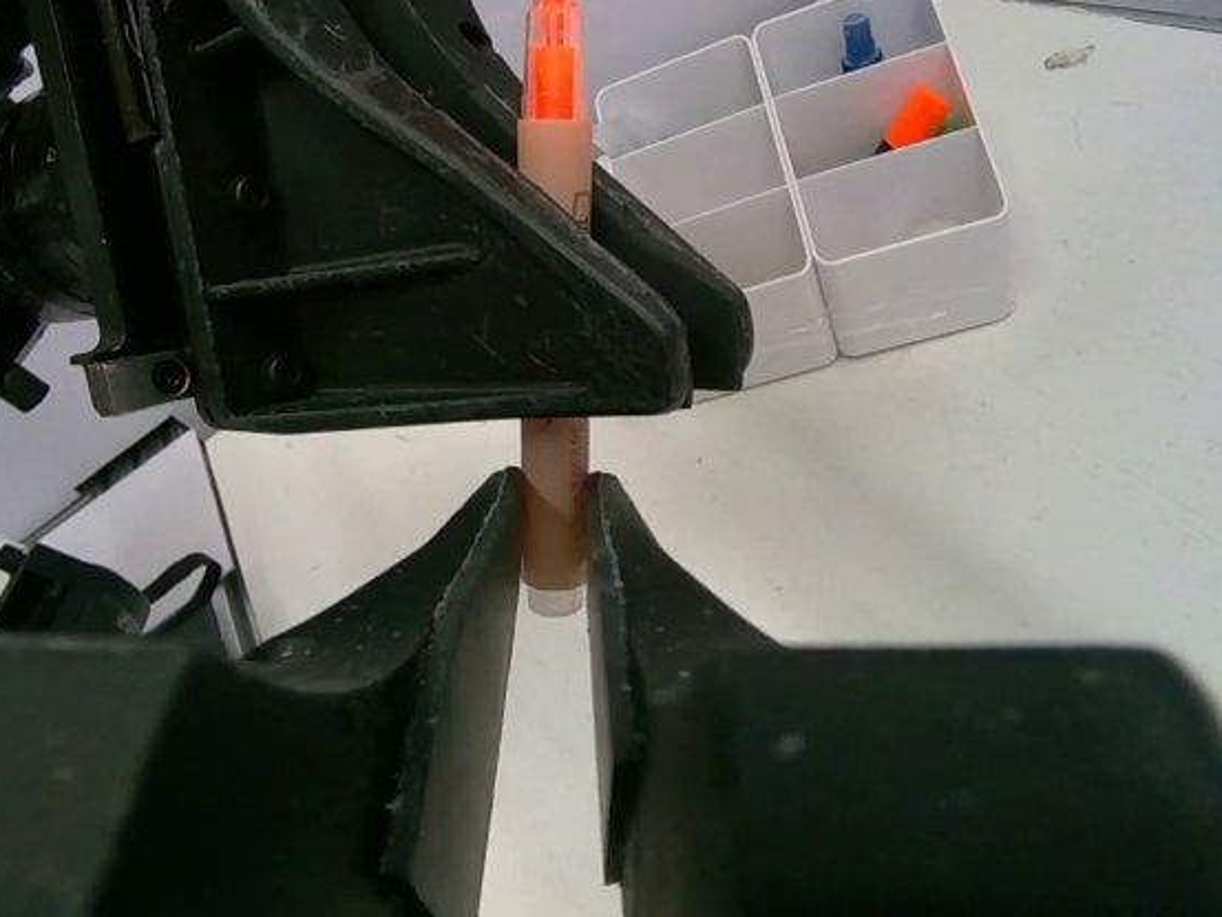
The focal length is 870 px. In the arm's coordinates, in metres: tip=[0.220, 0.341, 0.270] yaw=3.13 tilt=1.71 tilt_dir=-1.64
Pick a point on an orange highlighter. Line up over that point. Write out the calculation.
Orange highlighter: pixel (553, 133)
Going straight down, the gripper lands at: (553, 496)
Error right in the picture ≈ 0.024 m
Error up in the picture ≈ 0.016 m
Picture right, in the arm's axes = (cos(yaw), sin(yaw)) = (cos(3.13), sin(3.13)) = (-1.000, 0.012)
Picture up, in the arm's axes = (-sin(yaw), cos(yaw)) = (-0.012, -1.000)
Move = error right × picture right + error up × picture up = 0.024 × (-1.000, 0.012) + 0.016 × (-0.012, -1.000) = (-0.024, -0.016) m
Target = tip + move = (0.220, 0.341) + (-0.024, -0.016) = (0.196, 0.325) m
Length of the move = √((-0.024)² + (-0.016)²) = 0.029 m
Already lined up (within 0.02 m)? 0.029 ≥ 0.02, so no
